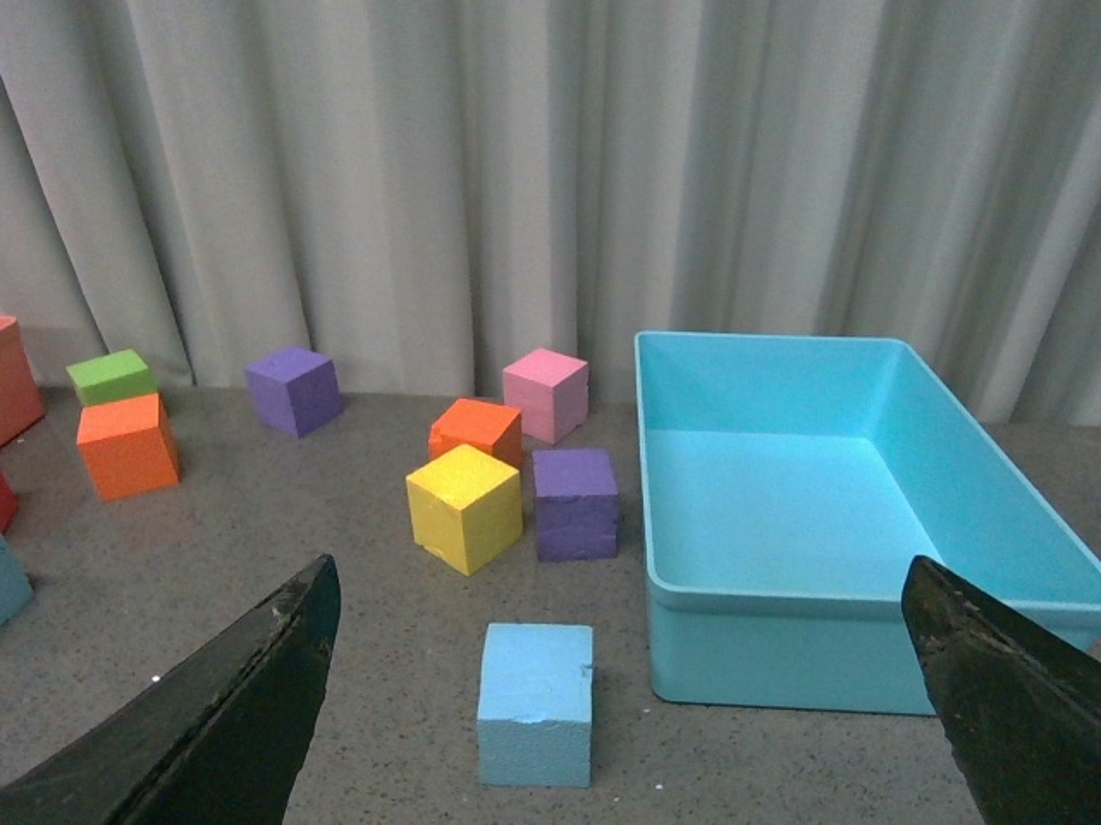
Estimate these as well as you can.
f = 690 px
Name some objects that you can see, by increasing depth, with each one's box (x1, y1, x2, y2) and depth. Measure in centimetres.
- light blue cube: [477, 624, 594, 787], 33.3 cm
- yellow cube: [406, 443, 523, 576], 46.3 cm
- light blue cube: [0, 536, 33, 626], 46.3 cm
- purple cube: [532, 449, 619, 560], 47.3 cm
- orange cube: [428, 399, 523, 469], 54.8 cm
- orange cube: [77, 394, 179, 502], 56.0 cm
- light blue bin: [635, 332, 1101, 713], 57.9 cm
- pink cube: [502, 349, 588, 443], 62.5 cm
- gray curtain: [0, 0, 1101, 425], 62.6 cm
- purple cube: [246, 347, 342, 438], 64.2 cm
- green cube: [67, 349, 157, 406], 65.4 cm
- orange cube: [0, 315, 45, 445], 66.4 cm

